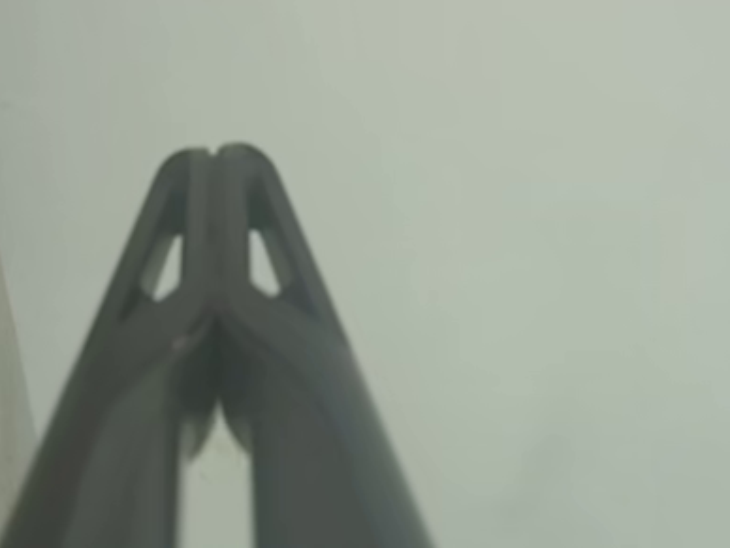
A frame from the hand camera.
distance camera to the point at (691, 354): 93 cm
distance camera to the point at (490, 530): 110 cm
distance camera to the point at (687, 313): 89 cm
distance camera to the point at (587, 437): 101 cm
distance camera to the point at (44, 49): 64 cm
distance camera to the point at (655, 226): 82 cm
